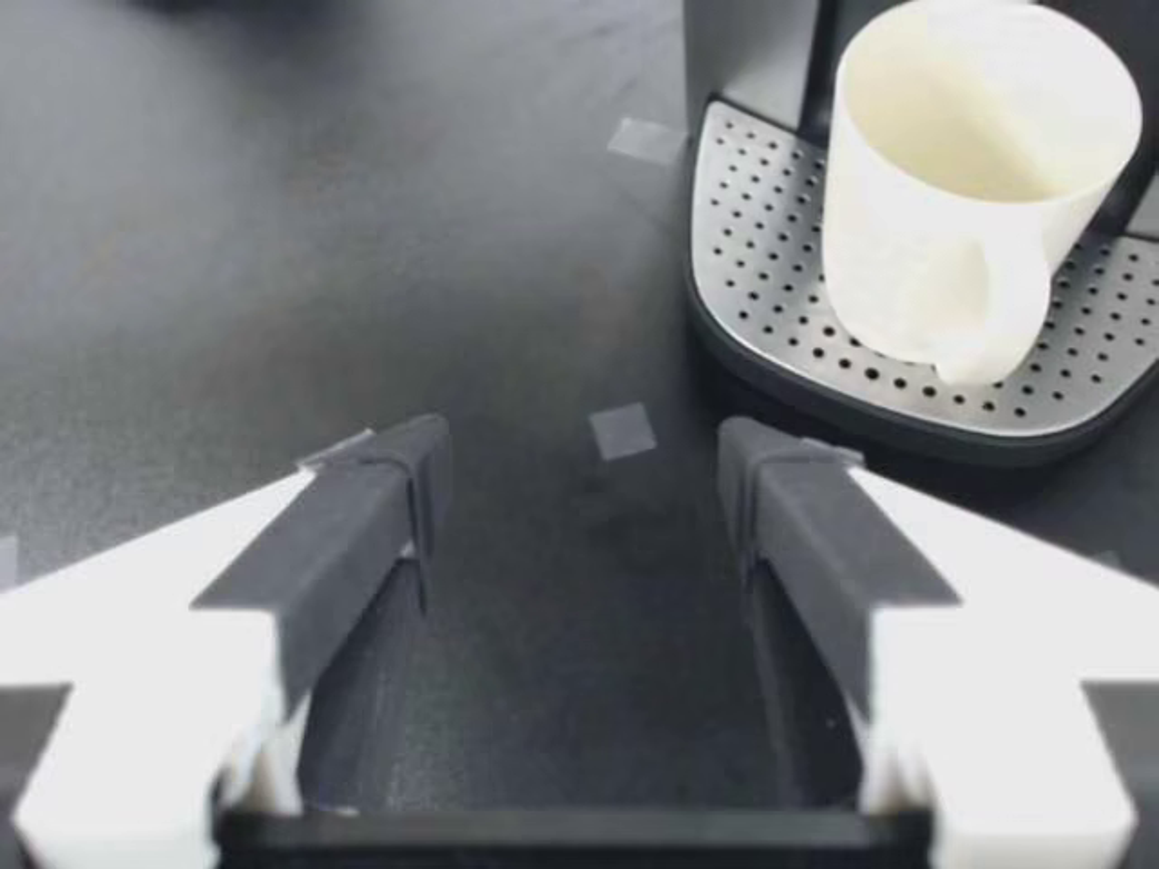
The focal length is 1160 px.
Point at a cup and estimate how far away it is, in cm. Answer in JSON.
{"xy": [987, 118], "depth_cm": 35.2}
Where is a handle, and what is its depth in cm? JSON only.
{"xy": [984, 357], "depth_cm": 31.7}
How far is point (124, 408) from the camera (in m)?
0.411
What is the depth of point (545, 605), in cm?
36.6
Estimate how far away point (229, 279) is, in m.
0.439
